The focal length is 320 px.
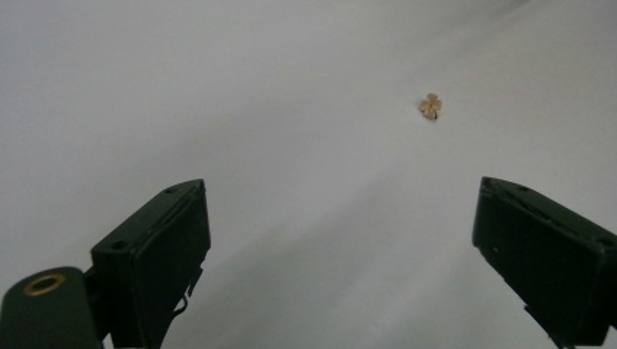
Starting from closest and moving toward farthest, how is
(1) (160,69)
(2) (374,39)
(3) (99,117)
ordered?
1. (3) (99,117)
2. (1) (160,69)
3. (2) (374,39)

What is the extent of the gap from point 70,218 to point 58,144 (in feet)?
0.143

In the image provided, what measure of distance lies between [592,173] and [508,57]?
0.309 feet

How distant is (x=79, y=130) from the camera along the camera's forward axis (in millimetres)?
159

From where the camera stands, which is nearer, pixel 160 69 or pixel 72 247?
pixel 72 247

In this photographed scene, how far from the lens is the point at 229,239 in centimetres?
13.5

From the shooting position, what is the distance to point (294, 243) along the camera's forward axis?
136mm

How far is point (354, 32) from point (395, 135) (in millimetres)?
90

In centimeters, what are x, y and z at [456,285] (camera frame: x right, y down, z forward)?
(6.2, 4.6, 13.2)

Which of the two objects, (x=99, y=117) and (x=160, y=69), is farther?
(x=160, y=69)

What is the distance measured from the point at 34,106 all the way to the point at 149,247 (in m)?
0.159

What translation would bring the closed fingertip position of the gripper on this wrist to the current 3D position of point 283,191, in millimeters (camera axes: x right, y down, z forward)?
(-22, 0, 35)

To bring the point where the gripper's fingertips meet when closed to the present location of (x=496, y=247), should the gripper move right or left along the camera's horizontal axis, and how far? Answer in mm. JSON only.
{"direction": "right", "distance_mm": 41}

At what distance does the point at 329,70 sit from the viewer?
19.5 centimetres

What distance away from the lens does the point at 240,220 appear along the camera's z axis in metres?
0.140

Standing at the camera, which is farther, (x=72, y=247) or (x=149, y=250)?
(x=72, y=247)

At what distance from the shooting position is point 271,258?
0.434 ft

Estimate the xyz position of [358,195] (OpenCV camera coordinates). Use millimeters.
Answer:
(24, 10, 151)

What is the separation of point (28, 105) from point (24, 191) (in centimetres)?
5.4

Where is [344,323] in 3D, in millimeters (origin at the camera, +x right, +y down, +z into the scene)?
(14, 57, 121)

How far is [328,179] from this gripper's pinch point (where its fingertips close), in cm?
4.1

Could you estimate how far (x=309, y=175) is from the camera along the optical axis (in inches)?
6.08

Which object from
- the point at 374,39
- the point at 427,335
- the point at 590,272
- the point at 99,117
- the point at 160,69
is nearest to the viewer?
the point at 590,272

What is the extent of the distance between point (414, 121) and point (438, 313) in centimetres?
10.0

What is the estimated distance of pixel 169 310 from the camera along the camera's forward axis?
7.1 centimetres

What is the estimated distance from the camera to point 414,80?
0.195 meters

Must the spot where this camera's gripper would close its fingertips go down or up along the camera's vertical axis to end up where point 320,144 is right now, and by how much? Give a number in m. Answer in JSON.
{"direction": "up", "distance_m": 0.023}
